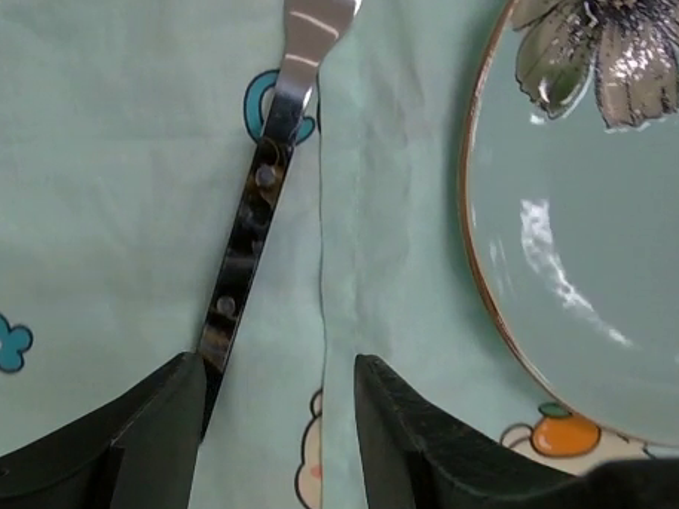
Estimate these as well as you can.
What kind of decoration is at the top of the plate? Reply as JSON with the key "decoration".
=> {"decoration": "flower"}
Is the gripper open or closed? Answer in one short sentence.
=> The gripper is open.
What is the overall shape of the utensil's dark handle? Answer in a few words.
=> Long, narrow and straight
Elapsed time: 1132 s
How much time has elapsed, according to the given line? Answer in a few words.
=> 1132 s
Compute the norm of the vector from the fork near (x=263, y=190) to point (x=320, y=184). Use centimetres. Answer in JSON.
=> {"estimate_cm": 2.0}
